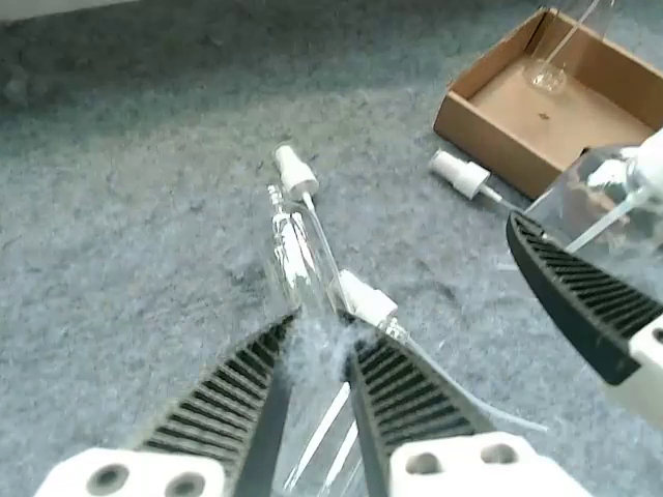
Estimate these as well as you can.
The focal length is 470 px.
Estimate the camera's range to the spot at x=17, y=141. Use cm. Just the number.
33.3
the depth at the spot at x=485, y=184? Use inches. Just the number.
14.0
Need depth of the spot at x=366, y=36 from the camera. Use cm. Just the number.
42.0
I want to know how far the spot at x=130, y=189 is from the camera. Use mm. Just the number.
324
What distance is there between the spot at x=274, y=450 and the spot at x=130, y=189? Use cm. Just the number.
26.9
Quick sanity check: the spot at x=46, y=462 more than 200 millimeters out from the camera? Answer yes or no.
Yes
